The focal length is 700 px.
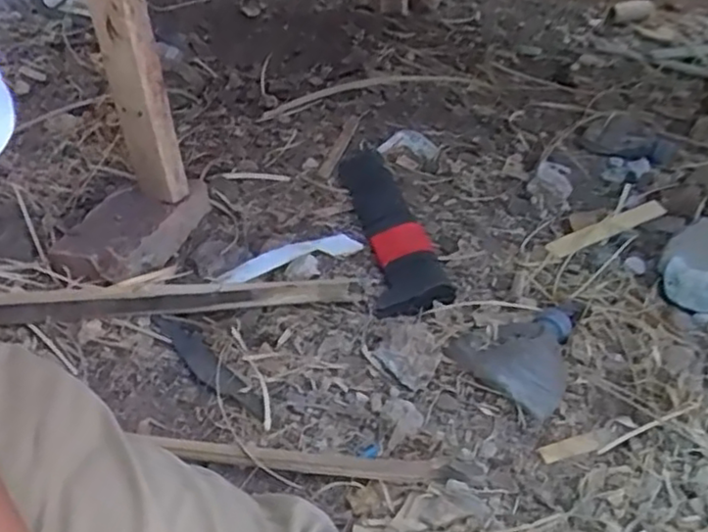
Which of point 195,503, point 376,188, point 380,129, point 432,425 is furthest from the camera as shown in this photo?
point 380,129

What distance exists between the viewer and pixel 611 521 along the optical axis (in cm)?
51.4

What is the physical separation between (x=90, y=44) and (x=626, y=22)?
3.428 feet

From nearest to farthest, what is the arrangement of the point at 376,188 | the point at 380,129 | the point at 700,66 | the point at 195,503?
the point at 195,503, the point at 376,188, the point at 380,129, the point at 700,66

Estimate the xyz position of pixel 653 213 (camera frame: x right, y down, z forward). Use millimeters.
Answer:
(369, -65, 857)

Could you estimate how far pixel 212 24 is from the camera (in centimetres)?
122.4

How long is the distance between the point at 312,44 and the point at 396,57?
14.0cm

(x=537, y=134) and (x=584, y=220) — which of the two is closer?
(x=584, y=220)

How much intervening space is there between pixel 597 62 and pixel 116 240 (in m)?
0.926

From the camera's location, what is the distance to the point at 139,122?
0.691 metres

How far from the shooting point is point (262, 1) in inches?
51.81

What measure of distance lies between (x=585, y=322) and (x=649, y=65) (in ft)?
2.510

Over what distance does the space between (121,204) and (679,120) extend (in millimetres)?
850

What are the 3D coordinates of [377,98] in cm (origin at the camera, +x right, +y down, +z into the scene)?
(3.5, -25.1, 104.3)

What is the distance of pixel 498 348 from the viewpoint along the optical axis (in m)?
0.628

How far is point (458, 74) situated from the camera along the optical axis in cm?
111.5

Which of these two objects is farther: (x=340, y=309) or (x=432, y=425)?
(x=340, y=309)

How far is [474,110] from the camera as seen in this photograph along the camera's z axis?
1.035m

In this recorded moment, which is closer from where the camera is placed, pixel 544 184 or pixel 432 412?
pixel 432 412

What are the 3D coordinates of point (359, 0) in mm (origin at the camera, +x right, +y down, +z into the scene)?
(12, -519, 1360)

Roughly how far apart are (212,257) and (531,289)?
1.088 ft

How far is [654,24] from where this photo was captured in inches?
56.11

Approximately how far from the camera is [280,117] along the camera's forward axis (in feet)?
3.239
